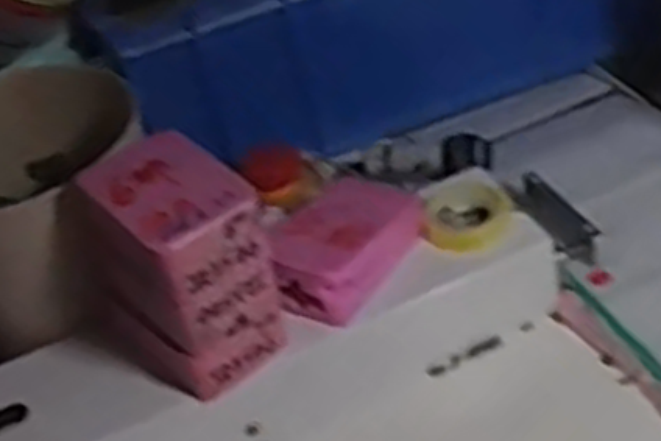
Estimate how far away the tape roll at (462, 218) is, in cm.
52.3
